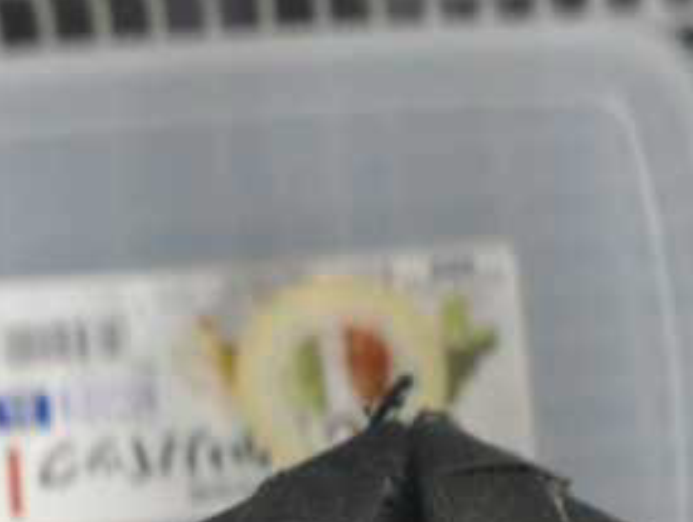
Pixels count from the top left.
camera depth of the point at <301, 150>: 35.2 centimetres.
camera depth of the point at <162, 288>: 34.5 centimetres.
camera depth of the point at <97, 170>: 35.4 centimetres.
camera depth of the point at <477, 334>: 33.7 centimetres.
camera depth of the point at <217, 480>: 33.2 centimetres.
